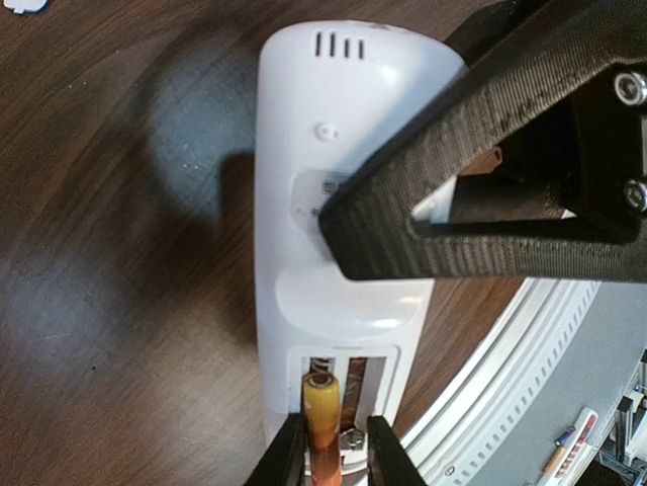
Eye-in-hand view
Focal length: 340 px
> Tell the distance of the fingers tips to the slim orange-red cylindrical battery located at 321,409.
1.4cm.
